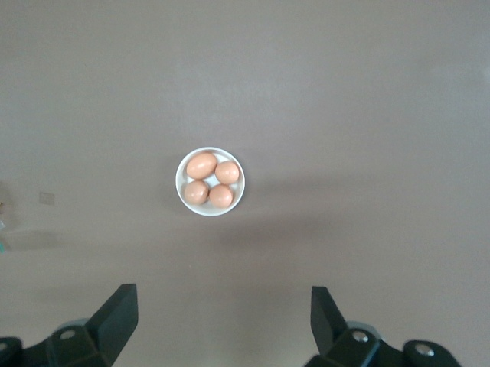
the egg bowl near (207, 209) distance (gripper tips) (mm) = 369
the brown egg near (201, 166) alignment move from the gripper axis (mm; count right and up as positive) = [-64, 50]
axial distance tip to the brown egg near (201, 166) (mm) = 360
